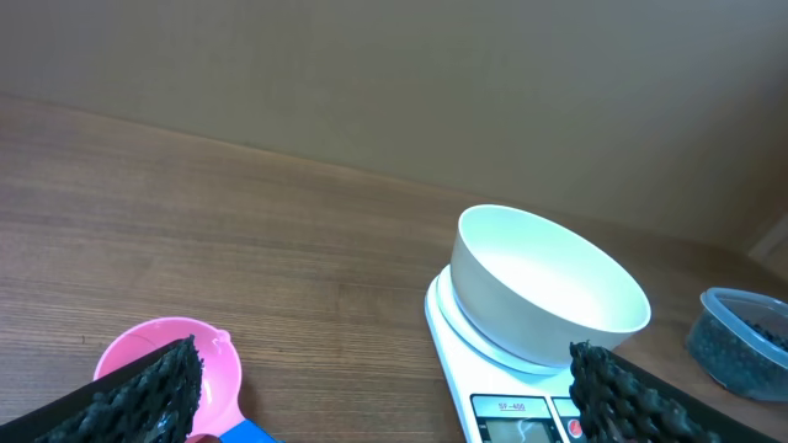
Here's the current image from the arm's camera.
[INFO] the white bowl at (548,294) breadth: 13 cm.
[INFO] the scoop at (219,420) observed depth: 22 cm.
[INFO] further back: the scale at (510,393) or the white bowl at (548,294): The white bowl.
